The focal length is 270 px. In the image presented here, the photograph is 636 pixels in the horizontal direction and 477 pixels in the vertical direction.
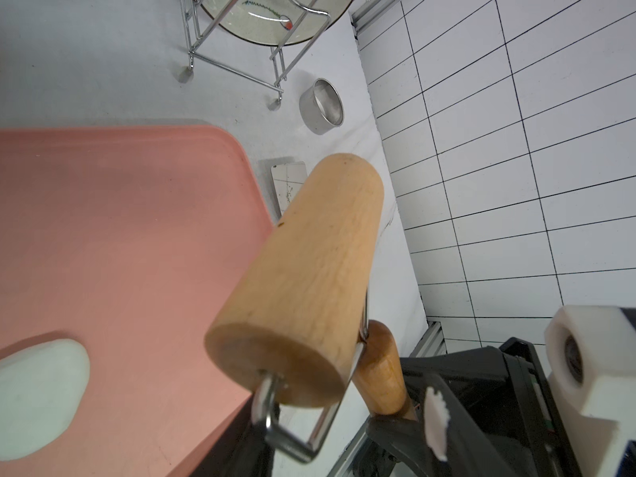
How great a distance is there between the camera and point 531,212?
0.506 meters

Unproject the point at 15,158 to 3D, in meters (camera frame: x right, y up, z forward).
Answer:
(-0.212, 0.053, 0.198)

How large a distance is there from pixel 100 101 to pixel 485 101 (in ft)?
2.004

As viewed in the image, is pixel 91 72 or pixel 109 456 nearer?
pixel 109 456

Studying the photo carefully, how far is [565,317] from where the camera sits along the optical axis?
11.2 cm

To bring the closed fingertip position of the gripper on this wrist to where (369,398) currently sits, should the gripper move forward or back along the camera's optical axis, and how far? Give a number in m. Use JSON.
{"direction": "forward", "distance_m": 0.047}

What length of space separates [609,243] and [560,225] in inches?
2.95

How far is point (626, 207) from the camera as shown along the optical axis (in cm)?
42.4

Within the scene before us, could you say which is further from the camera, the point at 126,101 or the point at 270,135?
the point at 270,135

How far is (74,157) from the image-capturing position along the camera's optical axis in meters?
0.222

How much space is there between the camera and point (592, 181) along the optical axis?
0.442 metres

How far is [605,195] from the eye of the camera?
1.431 feet

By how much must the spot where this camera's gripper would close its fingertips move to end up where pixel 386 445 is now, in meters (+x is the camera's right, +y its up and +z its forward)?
(0.036, -0.063, 0.059)

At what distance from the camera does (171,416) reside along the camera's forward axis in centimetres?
23.7

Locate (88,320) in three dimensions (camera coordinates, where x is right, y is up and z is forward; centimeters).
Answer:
(-17.3, -5.8, 21.0)

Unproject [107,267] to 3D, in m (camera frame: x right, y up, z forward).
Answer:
(-0.169, -0.022, 0.224)

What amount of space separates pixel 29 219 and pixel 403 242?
619mm

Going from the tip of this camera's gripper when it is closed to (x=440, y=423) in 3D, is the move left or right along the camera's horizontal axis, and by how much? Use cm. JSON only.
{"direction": "right", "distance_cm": 3.1}

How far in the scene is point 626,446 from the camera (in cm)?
9.5

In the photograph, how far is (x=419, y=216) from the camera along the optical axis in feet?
2.110

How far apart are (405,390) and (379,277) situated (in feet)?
1.304

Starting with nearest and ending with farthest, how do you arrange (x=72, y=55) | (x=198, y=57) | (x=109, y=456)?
(x=109, y=456) < (x=72, y=55) < (x=198, y=57)

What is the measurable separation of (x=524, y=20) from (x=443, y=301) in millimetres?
550

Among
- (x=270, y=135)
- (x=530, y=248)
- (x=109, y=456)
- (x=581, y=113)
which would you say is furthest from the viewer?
(x=530, y=248)

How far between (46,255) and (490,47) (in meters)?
0.701

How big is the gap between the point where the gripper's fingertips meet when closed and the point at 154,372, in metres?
0.207
